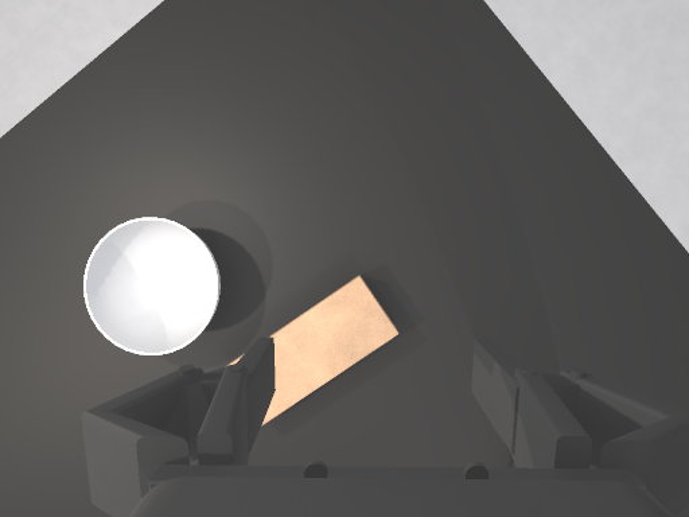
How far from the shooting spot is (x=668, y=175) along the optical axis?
43.50 inches

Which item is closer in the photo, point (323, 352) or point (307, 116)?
point (323, 352)

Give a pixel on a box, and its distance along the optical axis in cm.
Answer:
[326, 342], 44.5 cm

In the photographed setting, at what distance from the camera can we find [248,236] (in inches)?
19.09

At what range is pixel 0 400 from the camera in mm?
502

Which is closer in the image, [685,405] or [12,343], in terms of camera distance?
[685,405]

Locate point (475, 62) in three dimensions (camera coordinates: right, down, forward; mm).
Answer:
(165, -246, 470)

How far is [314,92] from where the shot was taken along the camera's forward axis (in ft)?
1.574

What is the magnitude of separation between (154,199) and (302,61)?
0.865ft

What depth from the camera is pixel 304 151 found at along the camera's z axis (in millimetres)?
481

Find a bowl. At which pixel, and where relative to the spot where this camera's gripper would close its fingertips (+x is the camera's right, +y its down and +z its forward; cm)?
(151, 286), offset (-26.4, -0.8, 33.4)

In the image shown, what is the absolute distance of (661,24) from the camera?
3.621 ft

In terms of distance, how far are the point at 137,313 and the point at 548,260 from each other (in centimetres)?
52.1

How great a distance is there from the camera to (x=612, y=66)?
1111 mm

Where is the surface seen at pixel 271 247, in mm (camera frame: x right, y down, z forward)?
(-95, -15, 484)

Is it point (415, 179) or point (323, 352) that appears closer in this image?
point (323, 352)

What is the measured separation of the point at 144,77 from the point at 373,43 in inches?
11.87

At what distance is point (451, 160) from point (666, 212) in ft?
3.395

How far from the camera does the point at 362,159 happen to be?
477 mm
